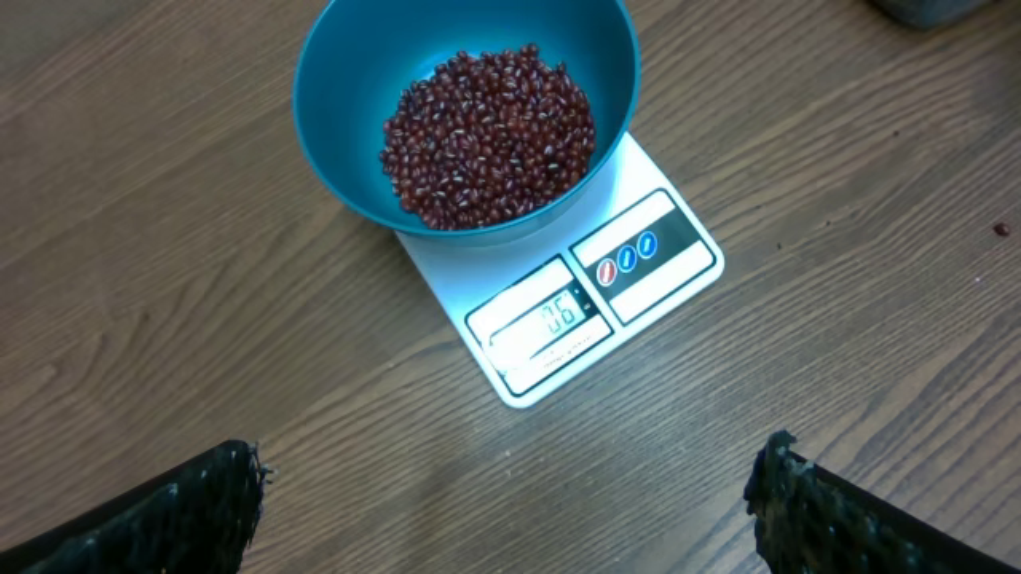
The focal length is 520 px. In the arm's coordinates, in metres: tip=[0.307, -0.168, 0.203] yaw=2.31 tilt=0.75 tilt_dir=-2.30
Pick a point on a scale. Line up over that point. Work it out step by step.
Scale: at (547, 295)
Spot straight below the gripper: (546, 453)
Gap right in the picture ≈ 0.002 m
Gap up in the picture ≈ 0.087 m
Picture right, in the arm's axes = (cos(yaw), sin(yaw)) = (cos(2.31), sin(2.31)) = (-0.674, 0.739)
Picture up, in the arm's axes = (-sin(yaw), cos(yaw)) = (-0.739, -0.674)
Move = gap right · picture right + gap up · picture up = 0.002 · (-0.674, 0.739) + 0.087 · (-0.739, -0.674) = (-0.066, -0.057) m
New position = tip + move = (0.307, -0.168) + (-0.066, -0.057) = (0.241, -0.225) m
Length of the move = √((-0.066)² + (-0.057)²) = 0.087 m
Already lined up (within 0.02 m)? 0.087 ≥ 0.02, so no
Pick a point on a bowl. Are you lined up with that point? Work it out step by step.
Bowl: at (380, 40)
Spot straight below the gripper: (546, 453)
Gap right in the picture ≈ -0.090 m
Gap up in the picture ≈ 0.224 m
Picture right, in the arm's axes = (cos(yaw), sin(yaw)) = (cos(2.31), sin(2.31)) = (-0.674, 0.739)
Picture up, in the arm's axes = (-sin(yaw), cos(yaw)) = (-0.739, -0.674)
Move = gap right · picture right + gap up · picture up = -0.090 · (-0.674, 0.739) + 0.224 · (-0.739, -0.674) = (-0.105, -0.217) m
New position = tip + move = (0.307, -0.168) + (-0.105, -0.217) = (0.202, -0.385) m
Length of the move = √((-0.105)² + (-0.217)²) = 0.241 m
Lined up (within 0.02 m)? 0.241 ≥ 0.02, so no
